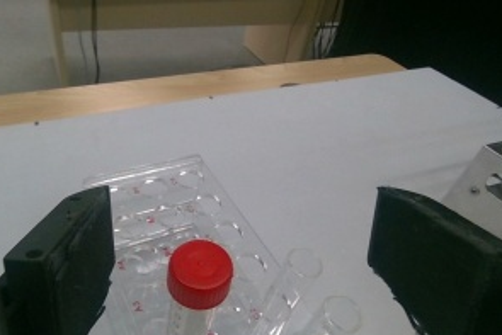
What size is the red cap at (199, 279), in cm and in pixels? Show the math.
Real size ≈ 2.2 cm
Edges: (199, 240), (199, 308)
Size in pixels = 308 - 240 = 68 px
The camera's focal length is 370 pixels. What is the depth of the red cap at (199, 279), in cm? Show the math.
Distance from the camera = focal length × real size / size in pixels = 370 × 2.2 / 68 = 12.0 cm
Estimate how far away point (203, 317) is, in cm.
12.2
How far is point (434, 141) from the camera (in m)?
0.431
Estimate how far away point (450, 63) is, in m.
1.037
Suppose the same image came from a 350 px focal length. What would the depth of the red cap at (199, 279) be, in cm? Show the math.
Distance from the camera = focal length × real size / size in pixels = 350 × 2.2 / 68 = 11.3 cm
